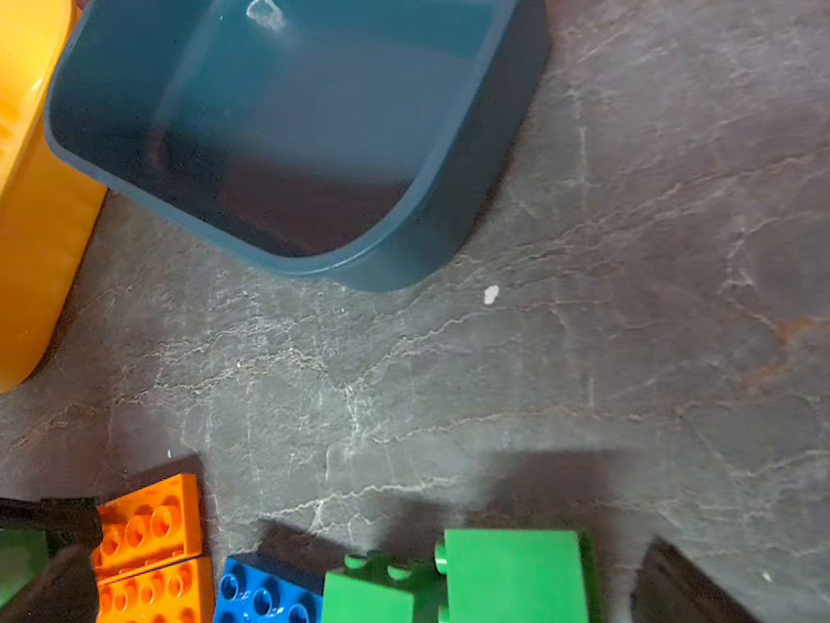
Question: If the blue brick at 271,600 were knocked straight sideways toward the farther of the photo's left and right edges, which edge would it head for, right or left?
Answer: Right.

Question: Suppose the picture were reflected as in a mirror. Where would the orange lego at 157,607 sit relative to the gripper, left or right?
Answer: Right.

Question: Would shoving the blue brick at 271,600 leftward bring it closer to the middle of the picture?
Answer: No.

